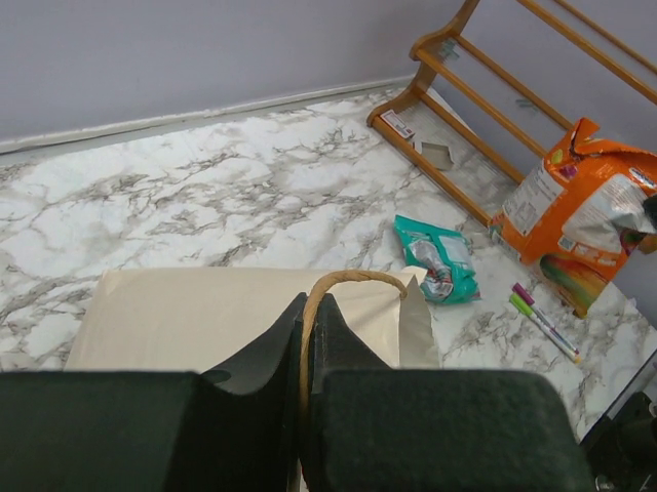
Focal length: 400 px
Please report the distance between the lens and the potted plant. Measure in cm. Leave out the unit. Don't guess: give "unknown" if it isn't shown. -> unknown
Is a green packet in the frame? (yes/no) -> yes
